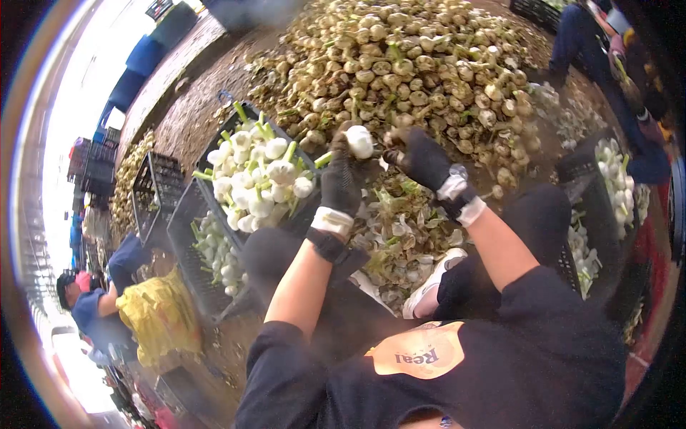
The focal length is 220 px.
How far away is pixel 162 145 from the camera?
1.164 meters

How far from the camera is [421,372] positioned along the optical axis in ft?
0.629

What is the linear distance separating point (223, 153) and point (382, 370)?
2.263 ft

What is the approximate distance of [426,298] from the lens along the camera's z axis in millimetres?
530

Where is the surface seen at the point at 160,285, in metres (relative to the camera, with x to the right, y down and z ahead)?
(-0.863, 0.351, 0.701)

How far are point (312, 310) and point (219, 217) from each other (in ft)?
1.439

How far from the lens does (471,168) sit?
64.2cm

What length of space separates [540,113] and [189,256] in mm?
1701

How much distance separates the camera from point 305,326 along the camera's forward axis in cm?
30.6

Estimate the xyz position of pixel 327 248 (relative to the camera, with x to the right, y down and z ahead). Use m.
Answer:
(-0.027, 0.056, 0.316)

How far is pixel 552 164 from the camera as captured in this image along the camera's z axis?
0.546 m

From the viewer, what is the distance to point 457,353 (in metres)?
0.191

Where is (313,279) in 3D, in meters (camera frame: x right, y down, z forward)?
(-0.049, 0.102, 0.310)

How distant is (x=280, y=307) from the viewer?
30.2 centimetres

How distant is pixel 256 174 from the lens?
0.528 m
